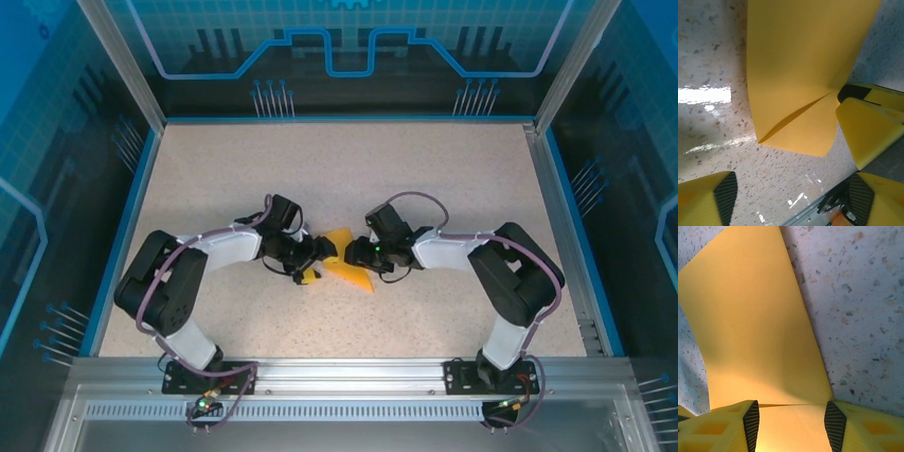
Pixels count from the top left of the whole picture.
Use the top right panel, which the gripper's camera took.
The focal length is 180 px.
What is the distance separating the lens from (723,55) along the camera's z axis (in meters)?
0.071

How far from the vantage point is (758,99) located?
0.095 m

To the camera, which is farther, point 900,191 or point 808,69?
point 808,69

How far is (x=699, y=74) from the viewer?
2.72 inches

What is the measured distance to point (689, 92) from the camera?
0.232ft

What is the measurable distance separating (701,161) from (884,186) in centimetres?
8.8

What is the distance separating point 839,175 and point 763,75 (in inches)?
12.77

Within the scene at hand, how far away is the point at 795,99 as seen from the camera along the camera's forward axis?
0.115 metres

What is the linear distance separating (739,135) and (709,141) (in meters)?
0.017

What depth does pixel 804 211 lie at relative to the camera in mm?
344

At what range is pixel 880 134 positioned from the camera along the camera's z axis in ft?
0.318

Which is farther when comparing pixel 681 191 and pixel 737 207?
pixel 737 207

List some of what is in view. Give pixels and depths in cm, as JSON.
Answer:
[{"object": "paper", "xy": [800, 70], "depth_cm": 10.3}]

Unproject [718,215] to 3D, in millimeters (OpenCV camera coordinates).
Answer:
(-29, 41, 73)

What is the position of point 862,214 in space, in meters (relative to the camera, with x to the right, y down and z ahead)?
(0.031, 0.044, 0.078)

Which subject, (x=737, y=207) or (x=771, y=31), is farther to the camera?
(x=737, y=207)

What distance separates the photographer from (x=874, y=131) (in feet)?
0.327
